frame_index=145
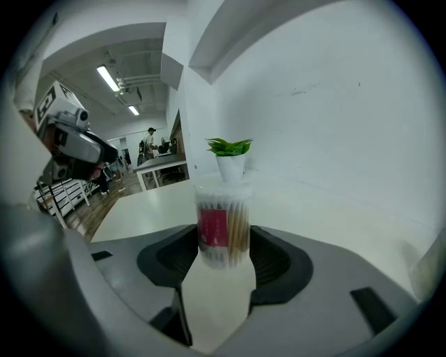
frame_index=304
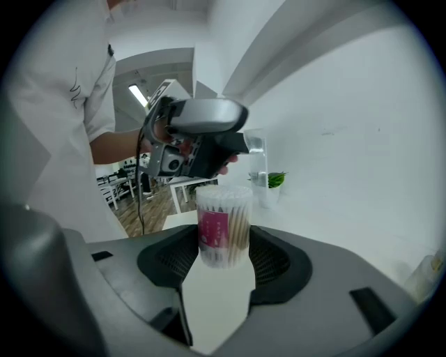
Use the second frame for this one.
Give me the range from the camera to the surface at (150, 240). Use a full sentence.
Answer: The surface at (150, 240) has a depth from the camera of 0.056 metres.
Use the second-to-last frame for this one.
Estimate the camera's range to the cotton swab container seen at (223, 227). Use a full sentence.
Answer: In camera coordinates, the cotton swab container seen at (223, 227) has a depth of 0.075 metres.
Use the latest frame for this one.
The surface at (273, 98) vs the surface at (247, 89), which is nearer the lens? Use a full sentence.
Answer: Of the surface at (273, 98) and the surface at (247, 89), the camera is closer to the surface at (273, 98).
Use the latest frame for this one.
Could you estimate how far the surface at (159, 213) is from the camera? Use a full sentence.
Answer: The estimated depth of the surface at (159, 213) from the camera is 2.260 metres.
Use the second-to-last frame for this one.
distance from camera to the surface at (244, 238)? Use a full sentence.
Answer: The camera sees the surface at (244, 238) at a depth of 0.084 metres.
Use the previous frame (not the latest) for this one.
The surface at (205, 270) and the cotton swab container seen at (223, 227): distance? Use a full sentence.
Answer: The straight-line distance between the surface at (205, 270) and the cotton swab container seen at (223, 227) is 0.107 metres.
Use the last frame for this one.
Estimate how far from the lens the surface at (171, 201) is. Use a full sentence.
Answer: The surface at (171, 201) appears at a camera distance of 2.886 metres.
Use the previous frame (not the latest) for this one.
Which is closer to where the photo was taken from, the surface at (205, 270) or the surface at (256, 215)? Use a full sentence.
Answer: Looking at the surface at (205, 270) and the surface at (256, 215), the camera sits closer to the surface at (205, 270).
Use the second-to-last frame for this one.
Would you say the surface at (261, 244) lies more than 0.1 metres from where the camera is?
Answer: no
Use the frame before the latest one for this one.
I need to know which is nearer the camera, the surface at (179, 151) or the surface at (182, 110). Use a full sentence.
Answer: For the surface at (179, 151) versus the surface at (182, 110), closer to the camera is the surface at (182, 110).
